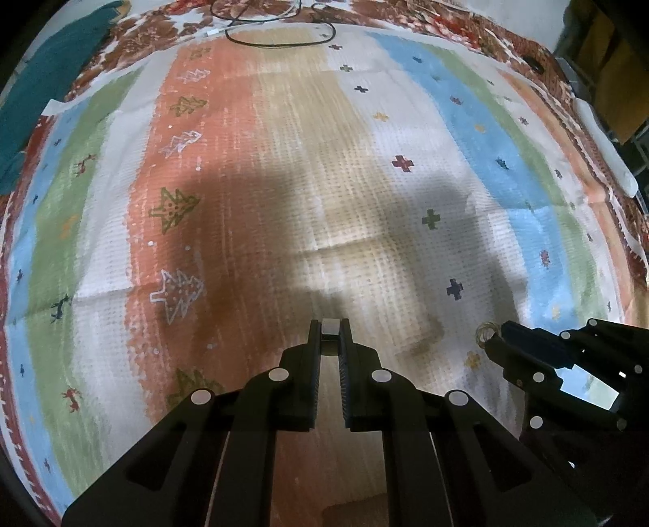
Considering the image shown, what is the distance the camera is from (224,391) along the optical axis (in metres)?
0.129

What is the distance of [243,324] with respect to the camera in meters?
0.145

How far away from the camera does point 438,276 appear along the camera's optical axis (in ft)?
0.556

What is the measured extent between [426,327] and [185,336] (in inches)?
6.25

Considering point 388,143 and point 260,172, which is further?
point 388,143

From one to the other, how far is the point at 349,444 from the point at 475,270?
0.158 m

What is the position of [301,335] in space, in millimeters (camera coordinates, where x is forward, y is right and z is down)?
(148, -16, 41)

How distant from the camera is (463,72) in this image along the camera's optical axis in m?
0.299

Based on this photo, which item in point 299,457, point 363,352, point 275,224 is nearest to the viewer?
point 363,352

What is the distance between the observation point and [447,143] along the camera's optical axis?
0.701ft

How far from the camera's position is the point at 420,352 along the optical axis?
0.153 meters

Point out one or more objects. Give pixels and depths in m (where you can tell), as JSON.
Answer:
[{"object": "teal cloth", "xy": [48, 93]}, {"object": "striped cloth", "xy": [284, 162], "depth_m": 0.182}, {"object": "gold chain", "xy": [485, 333]}]

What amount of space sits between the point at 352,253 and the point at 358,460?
141 millimetres

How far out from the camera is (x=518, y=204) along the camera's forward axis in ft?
0.662

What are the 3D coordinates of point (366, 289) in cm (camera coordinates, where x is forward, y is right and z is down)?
(16.1, 2.4, 1.4)

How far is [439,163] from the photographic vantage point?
0.202 m

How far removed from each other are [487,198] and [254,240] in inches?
8.18

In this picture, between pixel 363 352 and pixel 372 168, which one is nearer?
pixel 363 352
